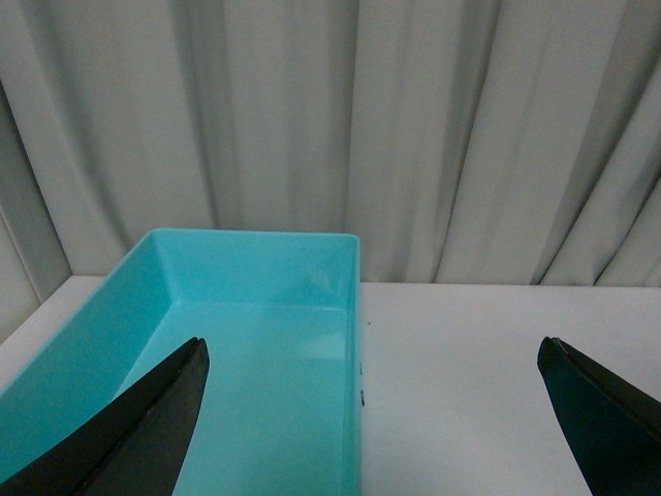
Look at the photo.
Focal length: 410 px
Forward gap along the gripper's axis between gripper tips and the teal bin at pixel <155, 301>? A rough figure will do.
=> around 0.31 meters
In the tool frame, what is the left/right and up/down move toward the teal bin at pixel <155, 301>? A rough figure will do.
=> 0.21 meters to the left, 0.21 meters down
